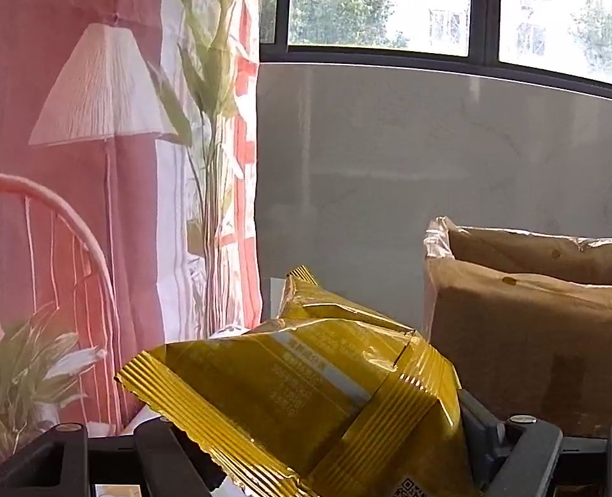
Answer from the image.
Question: How far does the spot at column 568, row 50 lie from the point of view of this shot (mm)? Tell me briefly.
Answer: Around 1540mm.

Question: How much more distant than the spot at column 535, row 329 is the spot at column 233, row 102 (mm)? Answer in a sentence.
Answer: The spot at column 233, row 102 sits 488mm further back.

Question: How long would a straight line from the spot at column 334, row 46 to the spot at column 534, row 5 be (mm)? Tell me briefly.
Answer: Somewhere around 790mm.

Question: Is the spot at column 31, row 317 more remote from the camera than the spot at column 192, row 94?
Answer: no

Question: How much is the distance from the spot at column 192, row 94 to the spot at column 535, row 329 (mm)? Answer in a sentence.
Answer: My estimate is 550mm.

